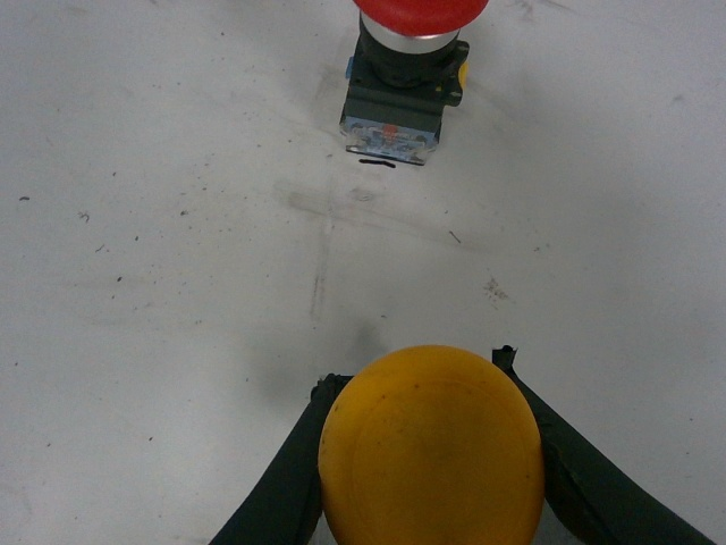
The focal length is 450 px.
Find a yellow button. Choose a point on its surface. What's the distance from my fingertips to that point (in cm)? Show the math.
Where the fingertips would meet: at (399, 379), depth ≈ 10.0 cm
Yellow button: at (429, 459), depth ≈ 7.0 cm
Forward = object depth - fingertip depth = 7.0 - 10.0 = -3.0 cm
Right of the fingertips ≈ 0.2 cm
Down from the fingertips ≈ 0.6 cm
Distance = √(forward² + right² + down²) = √((-3.0)² + 0.2² + 0.6²) = 3.1 cm
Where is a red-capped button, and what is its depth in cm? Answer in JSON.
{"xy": [410, 17], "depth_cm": 11.4}
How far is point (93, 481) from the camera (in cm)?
14.8
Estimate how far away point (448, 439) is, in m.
0.071
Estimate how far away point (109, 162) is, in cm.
17.4
